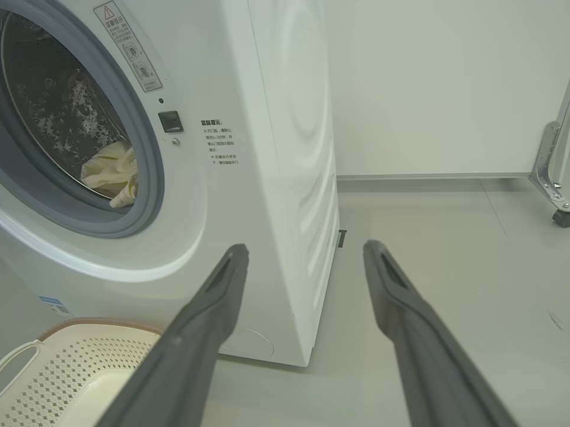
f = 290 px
Input: Depth ordering question: the surface at <179, 57> in front of the surface at <211, 188> relative to the camera?
Output: yes
Input: Give me the range from the camera to the surface at <84, 188>. Reply in plain English.
Output: It's about 20.3in away.
Input: How far back from the lens is the surface at <439, 238>? Reply in plain English.
Output: It's 27.5in away.
Input: What's the depth to the surface at <275, 37>? Reply in plain English.
Output: Close to 11.9in.
Input: Determine whether the surface at <149, 71> or the surface at <423, 220> is closer to the camera. Reply in plain English.
Output: That would be the surface at <149, 71>.
Input: How far from the surface at <439, 238> is the surface at <149, 71>? Reply in plain English.
Output: They're about 27.0in apart.
Input: Report the point-to-point distance between the surface at <179, 57> and the surface at <423, 220>. Reply in plain English.
Output: About 27.5in, straight-line.
